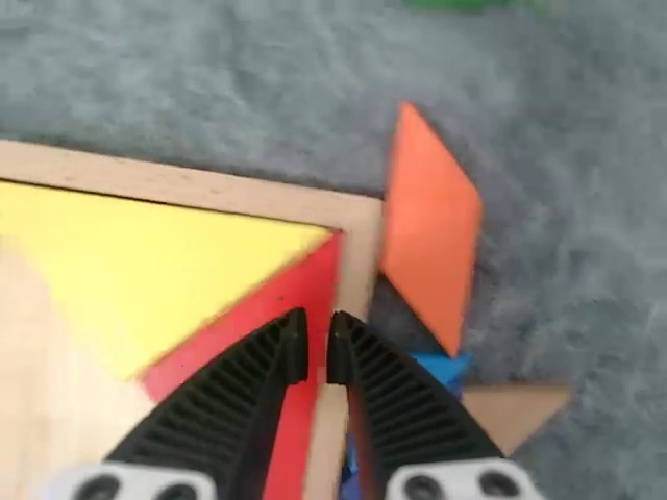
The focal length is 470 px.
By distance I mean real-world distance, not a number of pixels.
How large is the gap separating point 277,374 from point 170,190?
5.9 cm

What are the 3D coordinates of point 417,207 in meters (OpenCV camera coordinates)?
(0.021, -0.012, 0.136)

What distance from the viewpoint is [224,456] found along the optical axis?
3.13 inches

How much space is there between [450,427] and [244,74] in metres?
0.107

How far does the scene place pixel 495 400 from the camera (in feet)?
0.461

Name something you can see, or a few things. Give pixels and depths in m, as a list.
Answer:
- tan triangle (512, 405): 0.141 m
- red triangle (304, 279): 0.134 m
- orange parallelogram (430, 224): 0.136 m
- yellow triangle (157, 260): 0.130 m

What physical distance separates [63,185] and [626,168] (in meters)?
0.164

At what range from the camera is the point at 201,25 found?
13.4 cm

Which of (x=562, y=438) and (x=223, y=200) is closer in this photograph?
(x=223, y=200)

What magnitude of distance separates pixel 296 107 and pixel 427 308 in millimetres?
70

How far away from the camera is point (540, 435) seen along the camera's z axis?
151 mm

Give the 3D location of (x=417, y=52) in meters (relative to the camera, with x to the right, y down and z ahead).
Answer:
(0.022, -0.059, 0.140)

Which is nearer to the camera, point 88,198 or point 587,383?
point 88,198

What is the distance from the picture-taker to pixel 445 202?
0.446ft

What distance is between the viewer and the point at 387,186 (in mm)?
141

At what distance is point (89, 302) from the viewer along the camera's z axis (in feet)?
0.426

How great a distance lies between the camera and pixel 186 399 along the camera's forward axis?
0.299 ft
